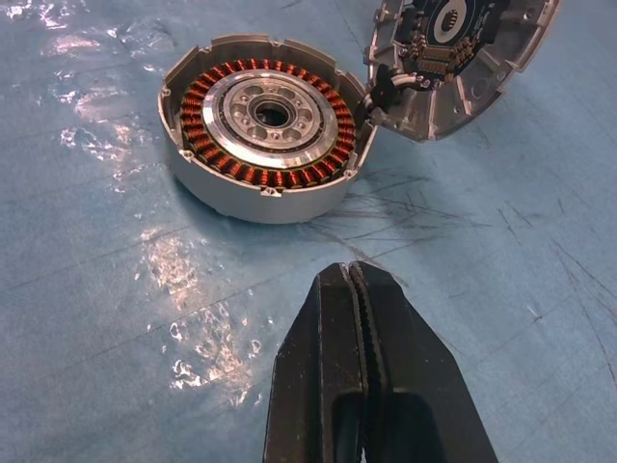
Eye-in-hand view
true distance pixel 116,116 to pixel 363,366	7 inches
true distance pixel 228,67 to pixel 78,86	3 inches
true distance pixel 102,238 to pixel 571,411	9 inches
